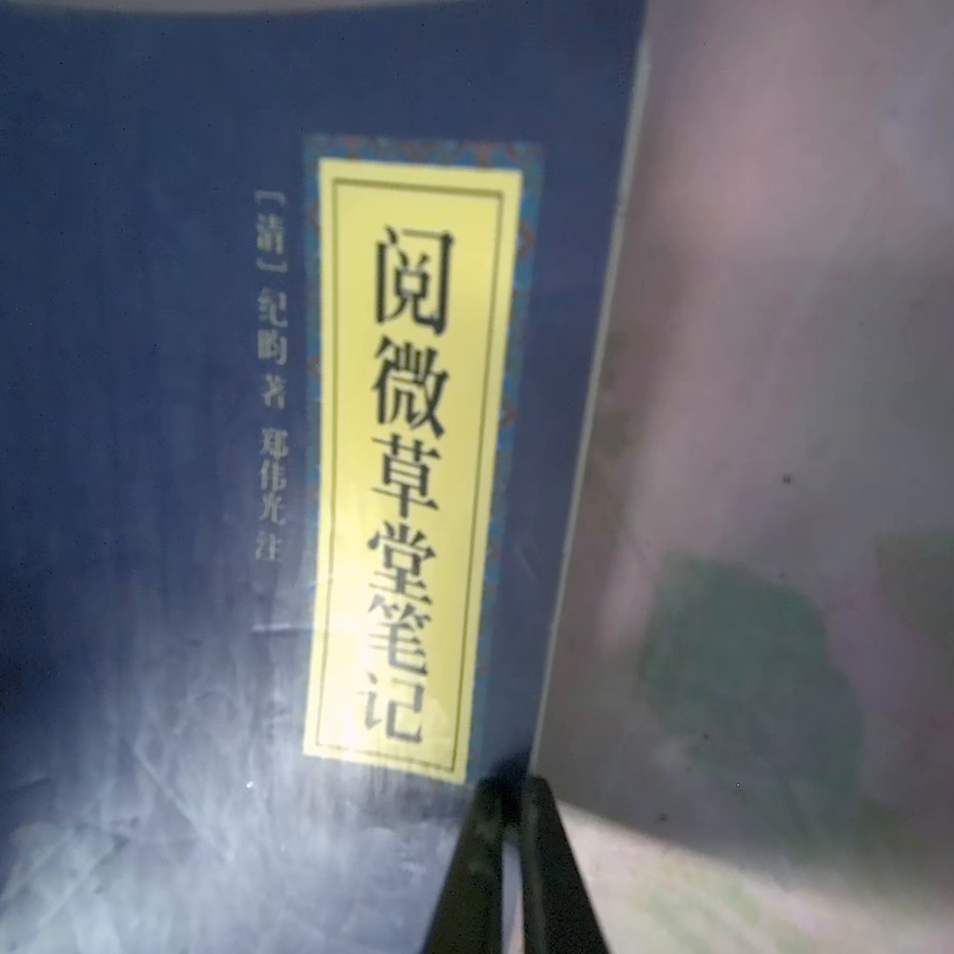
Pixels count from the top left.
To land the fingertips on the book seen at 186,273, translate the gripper 5.0cm to the left, 7.9cm up and 2.1cm forward.
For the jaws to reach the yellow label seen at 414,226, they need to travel 1.5cm to the left, 8.5cm up and 1.6cm forward.
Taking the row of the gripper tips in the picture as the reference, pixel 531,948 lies below it.
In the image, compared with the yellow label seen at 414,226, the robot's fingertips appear lower.
